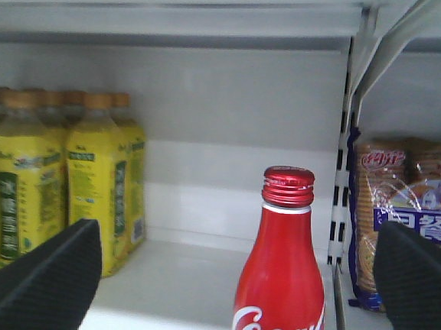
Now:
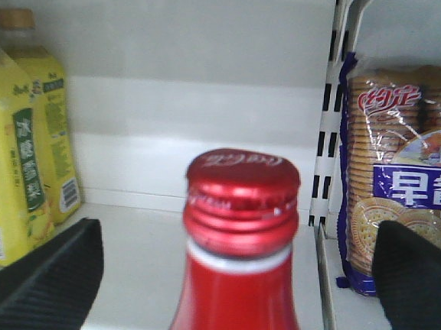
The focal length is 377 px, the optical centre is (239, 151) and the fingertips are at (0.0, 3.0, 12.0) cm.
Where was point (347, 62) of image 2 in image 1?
[353, 133]
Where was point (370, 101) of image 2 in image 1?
[369, 161]
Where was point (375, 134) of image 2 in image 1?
[374, 185]
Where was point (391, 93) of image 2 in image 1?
[384, 155]
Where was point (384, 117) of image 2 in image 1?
[381, 172]
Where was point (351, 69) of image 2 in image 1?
[356, 139]
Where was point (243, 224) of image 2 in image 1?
[290, 191]
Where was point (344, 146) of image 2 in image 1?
[353, 194]
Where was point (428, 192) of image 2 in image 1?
[415, 229]
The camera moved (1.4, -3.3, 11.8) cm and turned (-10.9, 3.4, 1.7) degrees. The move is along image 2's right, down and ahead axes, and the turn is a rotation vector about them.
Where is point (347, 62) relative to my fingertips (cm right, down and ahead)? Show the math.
Match in image 1: (353, 133)
Lens distortion: small
Without the rotation = (353, 133) rotated by (10.9, -3.4, -1.7) degrees = (330, 57)
Shift in x = 330 - 347 = -17 px
Pixels from centre = 330 - 239 = 91 px
Depth = (focal length * move right - pixels from centre * move ahead) / shift = (377 * 1.4 - 91 * 11.8) / (-17) = (527.8 - 1073.8) / (-17) = -546 / (-17) = 32.1 cm
Right of the camera = (x - centre x) * depth / focal length = (347 - 239) * 32.1 / 377 = 9.2 cm
Down from the camera = (y - centre y) * depth / focal length = (62 - 151) * 32.1 / 377 = -7.6 cm
From the fingertips = (right, down, depth) - fingertips = (9.2, -7.6, 32.1) - (0.0, 3.0, 12.0) = (9.2, -10.6, 20.1) cm
Between the fingers? no
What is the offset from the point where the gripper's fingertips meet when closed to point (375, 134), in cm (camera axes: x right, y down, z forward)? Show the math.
Match in image 1: (374, 185)
Lens distortion: small
Without the rotation = (374, 185) rotated by (10.9, -3.4, -1.7) degrees = (349, 109)
Shift in x = 349 - 375 = -26 px
Pixels from centre = 349 - 239 = 110 px
Depth = (focal length * move right - pixels from centre * move ahead) / shift = (377 * 1.4 - 110 * 11.8) / (-26) = (527.8 - 1298) / (-26) = -770.2 / (-26) = 29.6 cm
Right of the camera = (x - centre x) * depth / focal length = (375 - 239) * 29.6 / 377 = 10.7 cm
Down from the camera = (y - centre y) * depth / focal length = (134 - 151) * 29.6 / 377 = -1.3 cm
From the fingertips = (right, down, depth) - fingertips = (10.7, -1.3, 29.6) - (0.0, 3.0, 12.0) = (10.7, -4.3, 17.6) cm
Between the fingers? no
